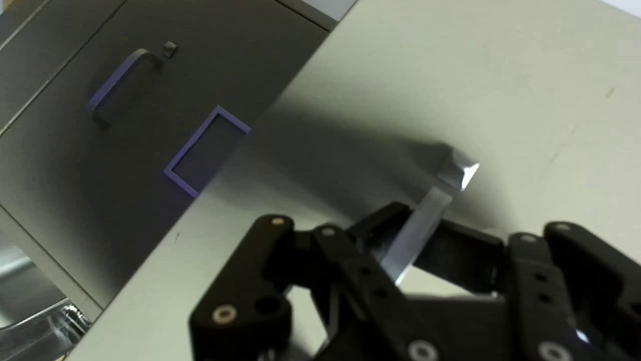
Looking at the surface at (32,152) and the surface at (533,328), what sits nearer the lens is the surface at (533,328).
Looking at the surface at (445,245) and the surface at (92,191), what sits nearer the lens is the surface at (445,245).
Looking at the surface at (269,30) and the surface at (468,321), what sits nearer the lens is the surface at (468,321).
The vector from the surface at (533,328) to the surface at (32,152) has a length of 20.4 inches.
The distance between the lens and the surface at (156,172) is 15.5 inches.
The direct distance between the surface at (269,30) and the surface at (156,172) works out to 7.6 inches.
The actual distance between the surface at (445,245) and the surface at (468,321) is close to 2.0 inches.
